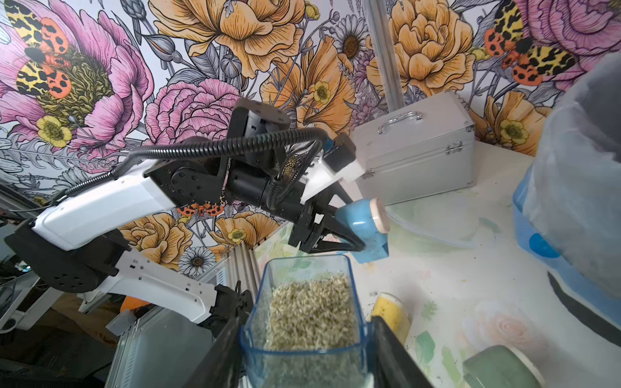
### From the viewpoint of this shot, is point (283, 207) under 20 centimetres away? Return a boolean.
false

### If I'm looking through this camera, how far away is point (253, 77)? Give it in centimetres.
57.4

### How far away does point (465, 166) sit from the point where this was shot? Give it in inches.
18.3

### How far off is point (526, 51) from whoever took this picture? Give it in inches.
15.3

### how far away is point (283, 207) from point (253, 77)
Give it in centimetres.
43.1

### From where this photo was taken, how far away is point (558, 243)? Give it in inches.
9.7

